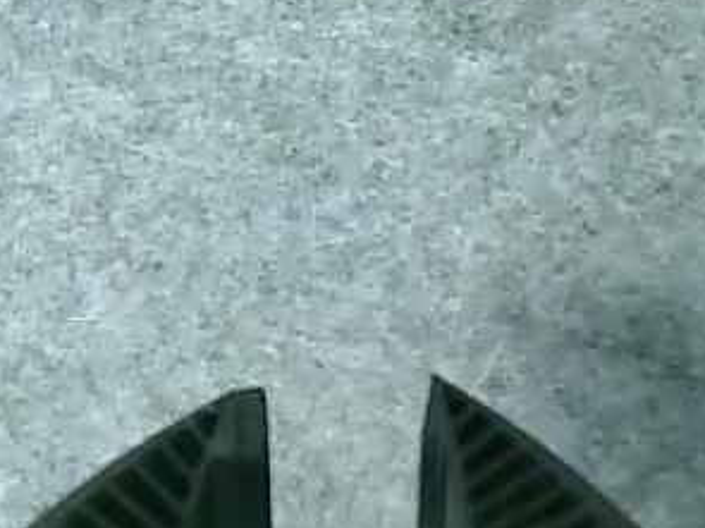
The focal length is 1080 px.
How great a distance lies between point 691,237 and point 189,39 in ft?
0.310

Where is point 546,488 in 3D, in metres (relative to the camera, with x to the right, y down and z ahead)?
(0.020, 0.023, 0.112)

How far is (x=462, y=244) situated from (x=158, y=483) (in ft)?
0.274

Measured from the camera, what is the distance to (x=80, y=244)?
0.654 ft

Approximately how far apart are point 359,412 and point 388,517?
0.018 metres

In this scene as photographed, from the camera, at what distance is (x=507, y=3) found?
18.3cm

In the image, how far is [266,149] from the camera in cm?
19.2

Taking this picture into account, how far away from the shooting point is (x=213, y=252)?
19.3cm

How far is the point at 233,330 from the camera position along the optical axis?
19.2 cm

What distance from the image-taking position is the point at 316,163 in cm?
19.0

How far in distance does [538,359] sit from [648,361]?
1.7 cm

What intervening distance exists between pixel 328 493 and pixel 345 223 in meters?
0.047

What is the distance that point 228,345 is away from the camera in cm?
19.2

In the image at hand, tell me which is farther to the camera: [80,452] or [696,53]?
[80,452]

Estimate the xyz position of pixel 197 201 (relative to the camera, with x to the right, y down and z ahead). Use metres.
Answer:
(-0.028, -0.011, 0.194)

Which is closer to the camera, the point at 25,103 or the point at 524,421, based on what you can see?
the point at 524,421

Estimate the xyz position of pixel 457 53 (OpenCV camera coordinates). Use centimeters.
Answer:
(1.8, -3.6, 18.5)

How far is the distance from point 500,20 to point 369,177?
35 mm

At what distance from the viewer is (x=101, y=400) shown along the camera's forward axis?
198mm

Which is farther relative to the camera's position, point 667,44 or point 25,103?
point 25,103

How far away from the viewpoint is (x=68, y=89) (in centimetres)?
20.1
